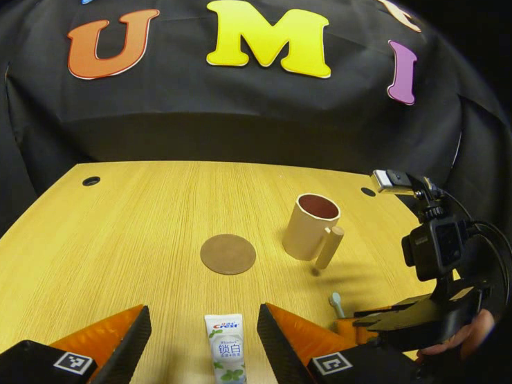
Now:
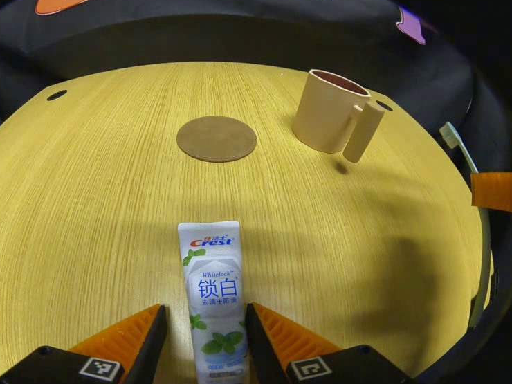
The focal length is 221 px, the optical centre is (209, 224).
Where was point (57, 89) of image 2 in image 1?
[90, 172]
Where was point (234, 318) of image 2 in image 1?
[238, 363]
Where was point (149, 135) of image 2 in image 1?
[180, 248]
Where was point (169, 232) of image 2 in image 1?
[199, 321]
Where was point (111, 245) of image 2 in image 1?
[161, 327]
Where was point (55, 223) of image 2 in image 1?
[116, 308]
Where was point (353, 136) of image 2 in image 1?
[324, 250]
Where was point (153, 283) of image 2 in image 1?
[190, 348]
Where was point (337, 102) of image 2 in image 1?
[314, 226]
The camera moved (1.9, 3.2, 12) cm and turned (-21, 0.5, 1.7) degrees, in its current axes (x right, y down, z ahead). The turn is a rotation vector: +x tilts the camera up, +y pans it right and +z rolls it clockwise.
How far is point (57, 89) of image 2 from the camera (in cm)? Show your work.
Match in image 1: (90, 172)
Lens distortion: too large to triangulate
Depth by eye ≈ 36.4 cm
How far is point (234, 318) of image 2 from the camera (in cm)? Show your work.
Match in image 1: (238, 363)
Lens distortion: too large to triangulate
Depth by eye ≈ 12.2 cm
